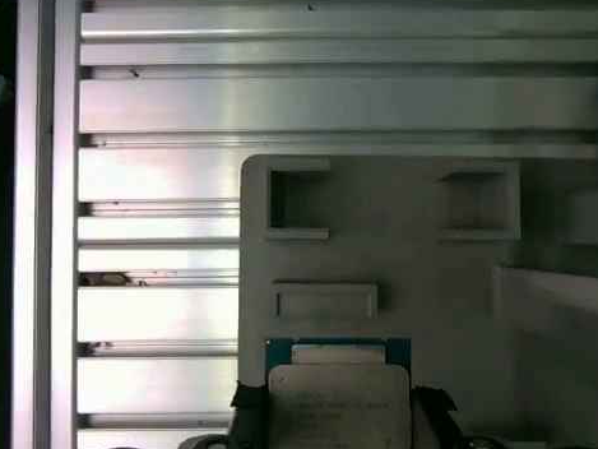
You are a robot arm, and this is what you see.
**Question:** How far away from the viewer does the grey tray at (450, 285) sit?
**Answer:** 28.0 cm.

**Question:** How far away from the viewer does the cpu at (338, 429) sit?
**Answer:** 15.2 cm.

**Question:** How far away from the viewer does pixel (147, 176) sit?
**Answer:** 29.0 cm.

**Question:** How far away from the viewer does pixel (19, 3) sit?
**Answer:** 29.3 cm.

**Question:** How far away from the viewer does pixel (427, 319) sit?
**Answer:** 27.9 cm.

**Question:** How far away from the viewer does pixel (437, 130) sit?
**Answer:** 28.9 cm.

